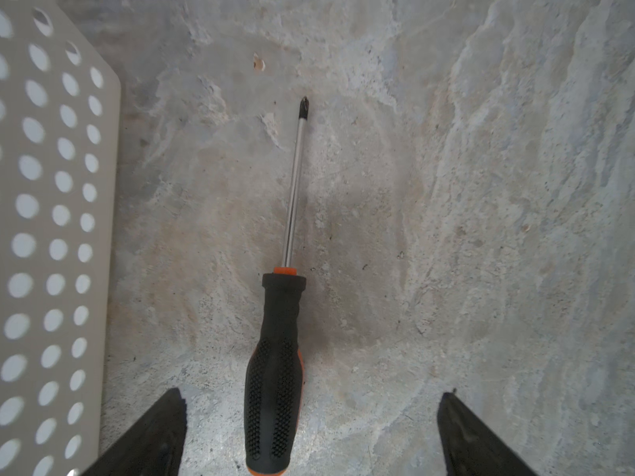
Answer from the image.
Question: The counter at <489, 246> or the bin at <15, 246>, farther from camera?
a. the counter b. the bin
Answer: a.

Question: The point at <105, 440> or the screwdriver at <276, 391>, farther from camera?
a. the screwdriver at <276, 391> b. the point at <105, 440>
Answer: b.

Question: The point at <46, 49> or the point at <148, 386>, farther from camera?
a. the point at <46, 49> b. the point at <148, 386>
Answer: b.

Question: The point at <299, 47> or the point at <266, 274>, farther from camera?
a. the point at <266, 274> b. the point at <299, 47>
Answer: b.

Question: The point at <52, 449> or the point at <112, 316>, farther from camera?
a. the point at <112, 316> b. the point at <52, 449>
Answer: a.

